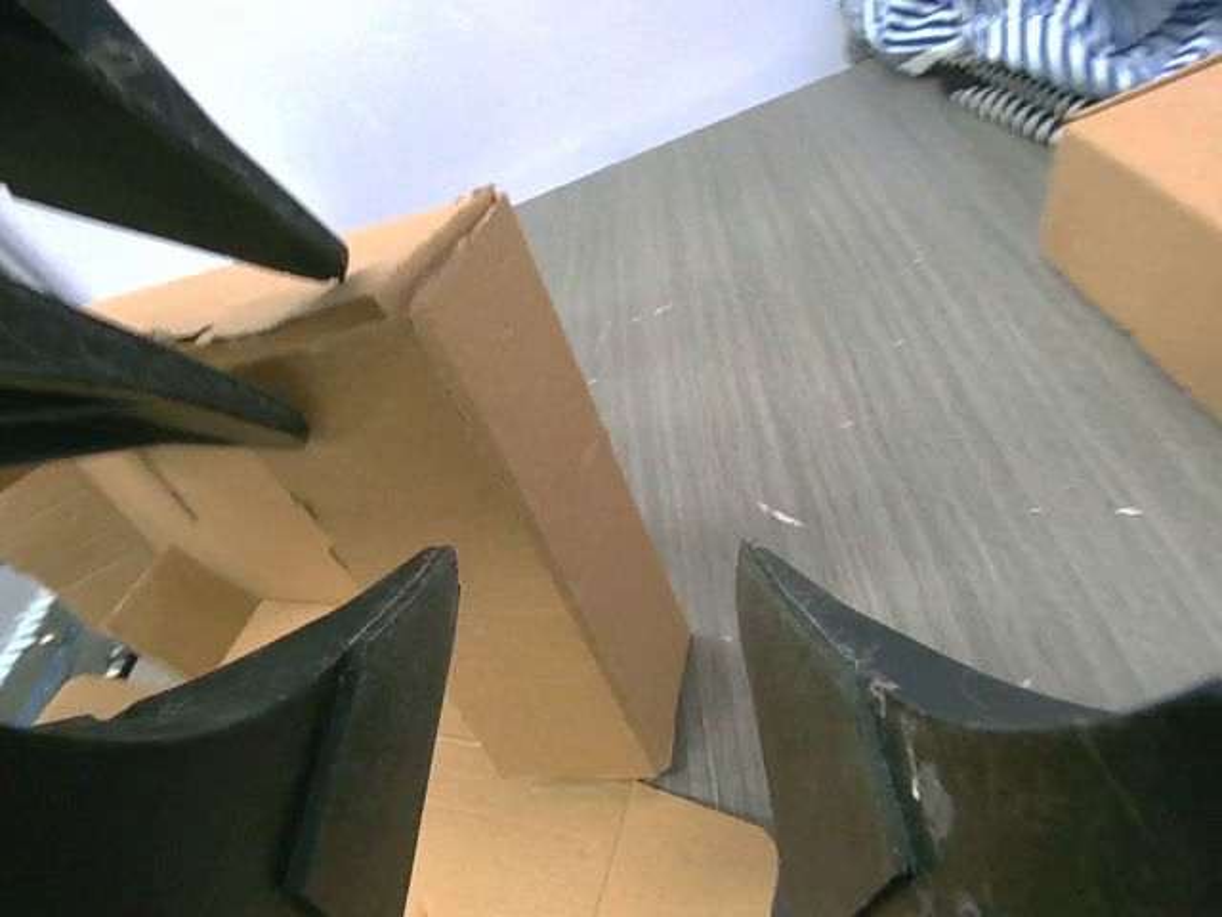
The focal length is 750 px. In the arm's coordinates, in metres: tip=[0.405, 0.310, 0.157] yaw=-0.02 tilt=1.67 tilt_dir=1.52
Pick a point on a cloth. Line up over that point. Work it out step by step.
Cloth: pixel (1096, 48)
Spot straight below the gripper: (722, 819)
Gap right in the image ≈ 0.244 m
Gap up in the image ≈ 0.324 m
Image right, in the arm's axes = (cos(yaw), sin(yaw)) = (cos(-0.02), sin(-0.02)) = (1.000, -0.020)
Image up, in the arm's axes = (-sin(yaw), cos(yaw)) = (0.020, 1.000)
Move = gap right * image right + gap up * image up = 0.244 * (1.000, -0.020) + 0.324 * (0.020, 1.000) = (0.250, 0.319) m
Goal = tip + move = (0.405, 0.310) + (0.250, 0.319) = (0.655, 0.629) m
Length of the move = sqrt(0.250^2 + 0.319^2) = 0.405 m
Lined up before the move (within 0.02 m)? 0.405 >= 0.02, so no
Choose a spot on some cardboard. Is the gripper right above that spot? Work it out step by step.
Cardboard: pixel (1131, 230)
Spot straight below the gripper: (722, 819)
Gap right in the image ≈ 0.193 m
Gap up in the image ≈ 0.178 m
Image right, in the arm's axes = (cos(yaw), sin(yaw)) = (cos(-0.02), sin(-0.02)) = (1.000, -0.020)
Image up, in the arm's axes = (-sin(yaw), cos(yaw)) = (0.020, 1.000)
Move = gap right * image right + gap up * image up = 0.193 * (1.000, -0.020) + 0.178 * (0.020, 1.000) = (0.197, 0.174) m
Goal = tip + move = (0.405, 0.310) + (0.197, 0.174) = (0.602, 0.484) m
Length of the move = sqrt(0.197^2 + 0.174^2) = 0.263 m
Lined up (within 0.02 m)? 0.263 >= 0.02, so no
